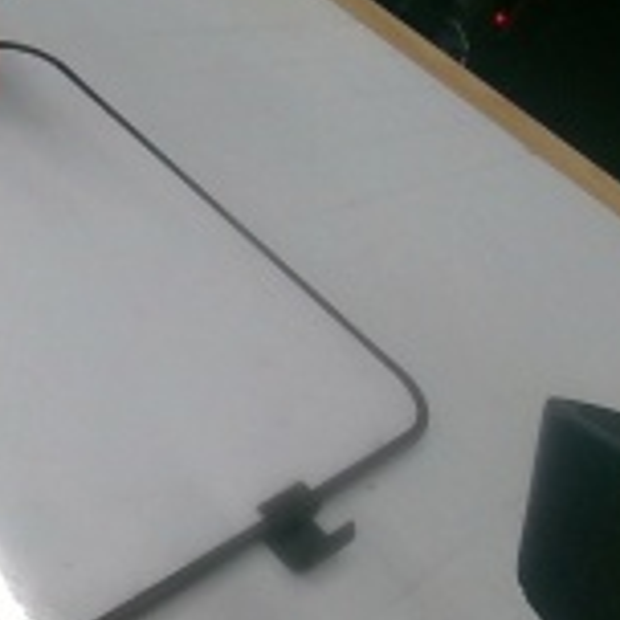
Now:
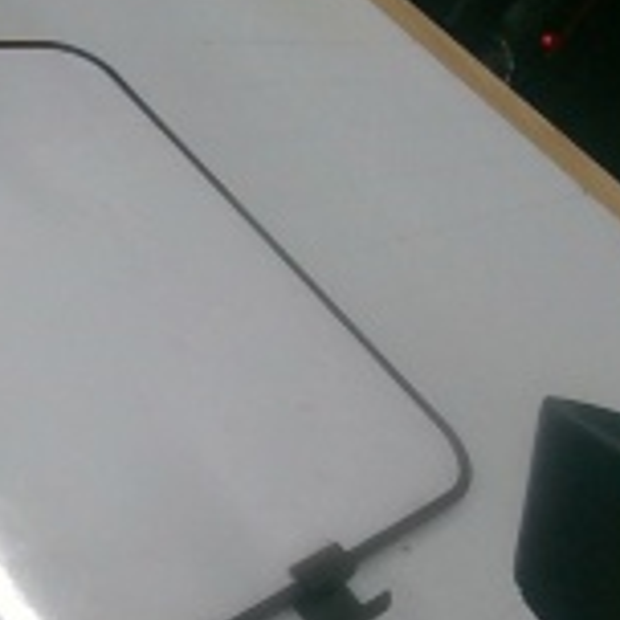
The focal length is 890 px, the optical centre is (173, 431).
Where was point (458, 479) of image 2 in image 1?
[417, 419]
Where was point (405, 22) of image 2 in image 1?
[348, 3]
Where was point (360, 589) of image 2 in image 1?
[326, 522]
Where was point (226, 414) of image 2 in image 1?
[190, 372]
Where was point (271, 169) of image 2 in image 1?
[223, 147]
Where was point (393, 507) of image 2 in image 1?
[355, 448]
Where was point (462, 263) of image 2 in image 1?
[414, 224]
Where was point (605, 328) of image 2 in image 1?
[556, 276]
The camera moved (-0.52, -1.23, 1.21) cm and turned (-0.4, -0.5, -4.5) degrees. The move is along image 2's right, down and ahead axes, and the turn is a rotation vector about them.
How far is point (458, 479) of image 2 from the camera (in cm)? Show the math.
In image 1: (417, 419)
Lens distortion: small
Corrected for the turn = (417, 419) rotated by (0.4, 0.5, 4.5) degrees = (426, 432)
Parallax in y = 432 - 479 = -47 px
Pixels from centre = 432 - 431 = 1 px
Depth = (focal length * move down - pixels from centre * move ahead) / parallax = (890 * (-1.23) - 1 * 1.21) / (-47) = (-1094.7 - 1.21) / (-47) = -1095.91 / (-47) = 23.3 cm
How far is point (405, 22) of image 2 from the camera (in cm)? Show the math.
In image 1: (348, 3)
Lens distortion: small
Corrected for the turn = (348, 3) rotated by (0.4, 0.5, 4.5) degrees = (390, 10)
Parallax in x = 390 - 405 = -15 px
Pixels from centre = 390 - 173 = 217 px
Depth = (focal length * move right - pixels from centre * move ahead) / parallax = (890 * (-0.52) - 217 * 1.21) / (-15) = (-462.8 - 262.57) / (-15) = -725.37 / (-15) = 48.4 cm
